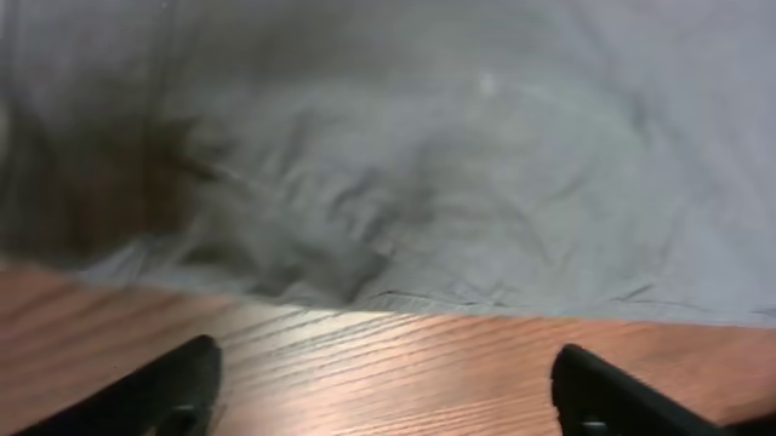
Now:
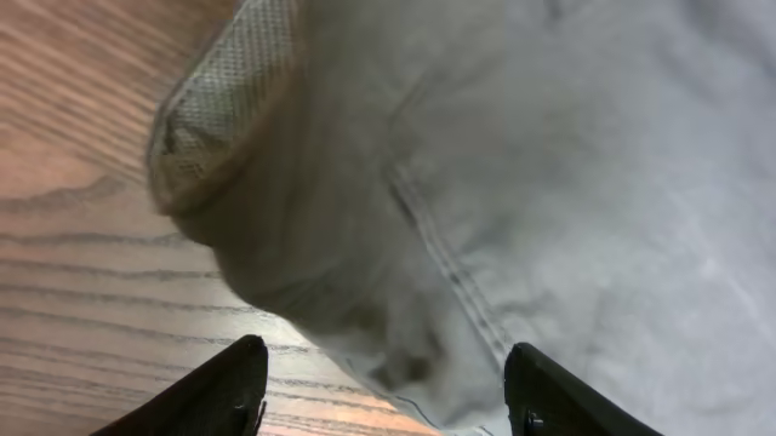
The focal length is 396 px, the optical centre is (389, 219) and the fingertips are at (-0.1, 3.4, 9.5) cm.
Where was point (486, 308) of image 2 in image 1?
[323, 206]
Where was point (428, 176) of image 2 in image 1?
[211, 142]
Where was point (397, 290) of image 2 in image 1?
[247, 227]
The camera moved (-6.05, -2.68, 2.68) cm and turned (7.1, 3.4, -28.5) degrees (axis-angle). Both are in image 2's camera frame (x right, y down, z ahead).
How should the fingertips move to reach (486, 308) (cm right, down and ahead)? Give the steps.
Same point in image 1: (323, 206)
Lens distortion: small
Corrected for the turn = (323, 206) rotated by (-7.1, -3.4, 28.5) degrees = (302, 217)
Disparity in x = 302 − 486 = -184 px
Pixels from centre = 302 − 389 = -87 px
Depth = (focal length × move right − pixels from centre × move ahead) ÷ disparity = (396 × (-6.05) − (-87) × 2.68) ÷ (-184) = (-2395.8 − (-233.16)) ÷ (-184) = -2162.64 ÷ (-184) = 11.8 cm
Right of the camera = (x − centre x) × depth ÷ focal length = (486 − 389) × 11.8 ÷ 396 = 2.9 cm
Down from the camera = (y − centre y) × depth ÷ focal length = (308 − 219) × 11.8 ÷ 396 = 2.7 cm
From the fingertips = (right, down, depth) − fingertips = (2.9, 2.7, 11.8) − (-0.1, 3.4, 9.5) = (3.0, -0.7, 2.3) cm
Between the fingers? no
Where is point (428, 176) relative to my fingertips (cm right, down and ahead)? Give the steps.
Same point in image 1: (211, 142)
Lens distortion: small
Corrected for the turn = (211, 142) rotated by (-7.1, -3.4, 28.5) degrees = (235, 108)
Disparity in x = 235 − 428 = -193 px
Pixels from centre = 235 − 389 = -154 px
Depth = (focal length × move right − pixels from centre × move ahead) ÷ disparity = (396 × (-6.05) − (-154) × 2.68) ÷ (-193) = (-2395.8 − (-412.72)) ÷ (-193) = -1983.08 ÷ (-193) = 10.3 cm
Right of the camera = (x − centre x) × depth ÷ focal length = (428 − 389) × 10.3 ÷ 396 = 1.0 cm
Down from the camera = (y − centre y) × depth ÷ focal length = (176 − 219) × 10.3 ÷ 396 = -1.1 cm
From the fingertips = (right, down, depth) − fingertips = (1.0, -1.1, 10.3) − (-0.1, 3.4, 9.5) = (1.1, -4.5, 0.8) cm
Between the fingers? no
